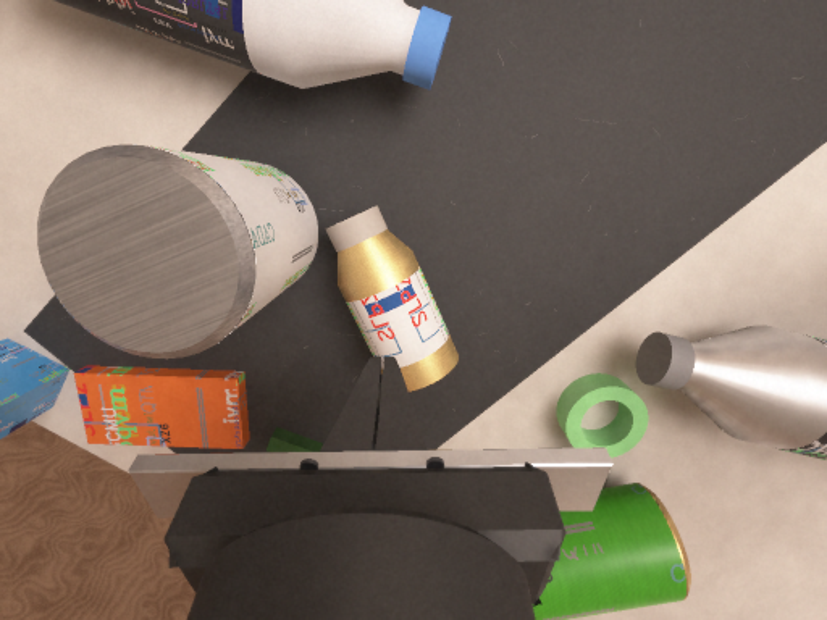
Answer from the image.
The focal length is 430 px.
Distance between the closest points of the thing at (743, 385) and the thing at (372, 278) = 10.3 centimetres
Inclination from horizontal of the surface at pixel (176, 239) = 0 degrees
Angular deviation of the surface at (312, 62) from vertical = 29 degrees
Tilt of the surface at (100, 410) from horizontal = 0 degrees
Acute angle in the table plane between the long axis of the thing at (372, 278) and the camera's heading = 24 degrees
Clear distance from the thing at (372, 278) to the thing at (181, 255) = 0.8 centimetres
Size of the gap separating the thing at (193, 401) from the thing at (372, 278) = 8.7 centimetres
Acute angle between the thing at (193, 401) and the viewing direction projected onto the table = 88 degrees
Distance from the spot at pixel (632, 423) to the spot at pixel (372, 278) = 18.5 centimetres
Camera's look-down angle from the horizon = 74 degrees
